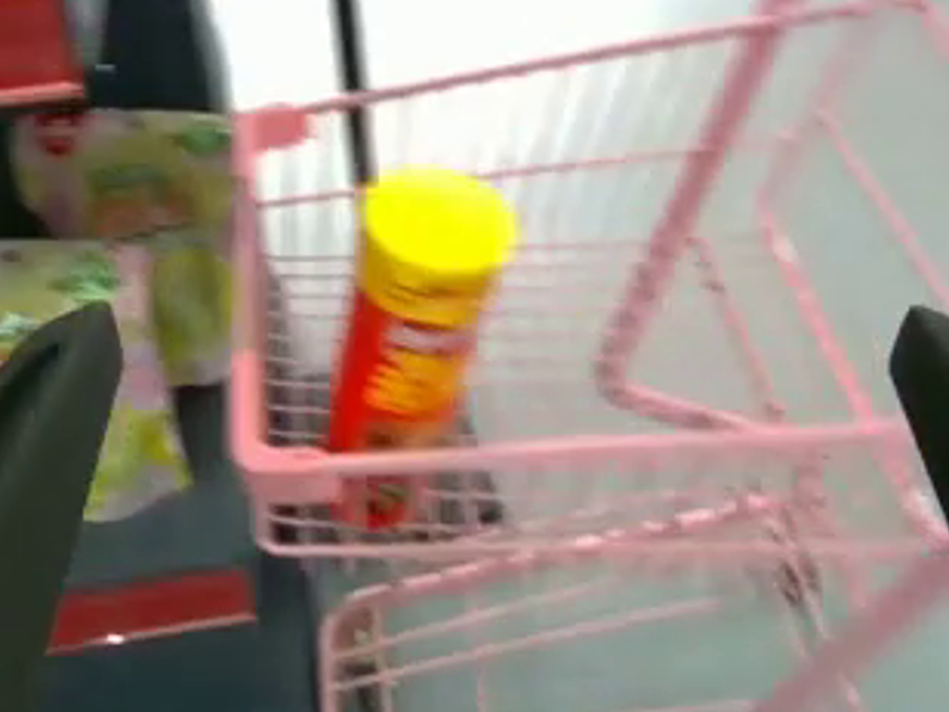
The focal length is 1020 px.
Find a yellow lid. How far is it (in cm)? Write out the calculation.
Location: (439, 217)
Endpoints: (365, 203), (511, 240)
Span in the image = sqrt((511 - 365)^2 + (240 - 203)^2) = 151 px
Physical span: about 6.5 cm
Depth = focal length * physical span / span in the image = 1020 * 6.5 / 151 = 43.9 cm
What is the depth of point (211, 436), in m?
0.748
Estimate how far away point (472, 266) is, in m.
0.425
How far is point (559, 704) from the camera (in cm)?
113.4
